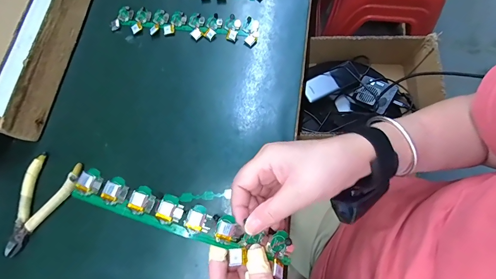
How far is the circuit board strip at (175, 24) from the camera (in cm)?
43.8
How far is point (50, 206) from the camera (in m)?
0.351
